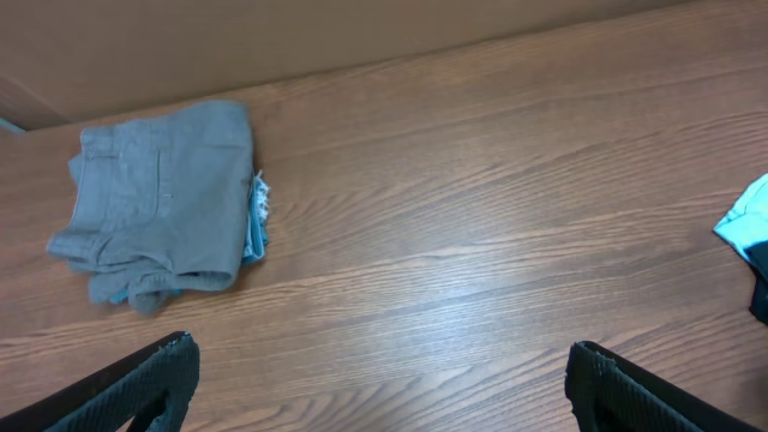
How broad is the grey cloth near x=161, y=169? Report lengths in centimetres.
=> 24.3
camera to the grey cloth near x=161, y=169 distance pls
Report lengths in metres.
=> 0.565
